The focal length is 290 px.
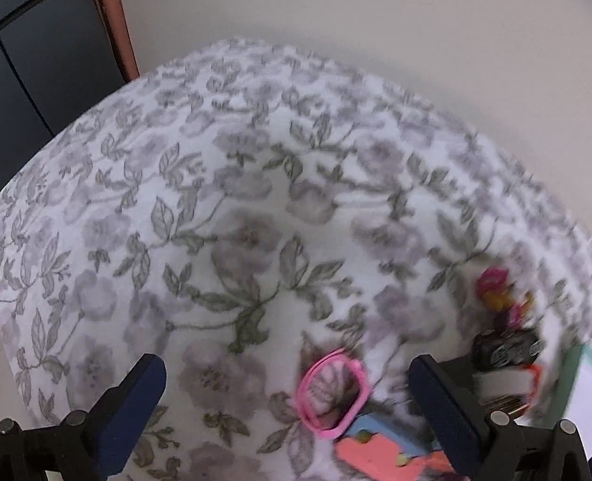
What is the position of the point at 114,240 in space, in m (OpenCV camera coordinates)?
(-0.196, -0.005, 0.268)

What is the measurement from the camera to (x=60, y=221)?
11.28 inches

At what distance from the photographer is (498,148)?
357 mm

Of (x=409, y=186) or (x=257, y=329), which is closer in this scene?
(x=257, y=329)

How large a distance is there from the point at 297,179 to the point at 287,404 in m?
0.221

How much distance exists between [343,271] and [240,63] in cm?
46.1

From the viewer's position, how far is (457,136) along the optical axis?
1.189ft

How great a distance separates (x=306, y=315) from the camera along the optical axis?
0.229 m

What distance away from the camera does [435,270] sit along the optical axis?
0.825ft

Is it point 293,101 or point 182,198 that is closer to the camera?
point 182,198

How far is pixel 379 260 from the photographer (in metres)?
0.256

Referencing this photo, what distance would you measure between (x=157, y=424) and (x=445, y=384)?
21.4 centimetres

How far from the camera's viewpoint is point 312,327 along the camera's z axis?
224 millimetres

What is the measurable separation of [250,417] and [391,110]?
0.425 meters

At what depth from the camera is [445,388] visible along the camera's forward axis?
77 millimetres

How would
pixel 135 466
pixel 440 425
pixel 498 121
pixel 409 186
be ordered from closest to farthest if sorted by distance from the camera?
1. pixel 440 425
2. pixel 135 466
3. pixel 409 186
4. pixel 498 121

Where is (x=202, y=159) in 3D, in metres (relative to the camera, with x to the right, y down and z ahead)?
(-0.112, -0.101, 0.327)
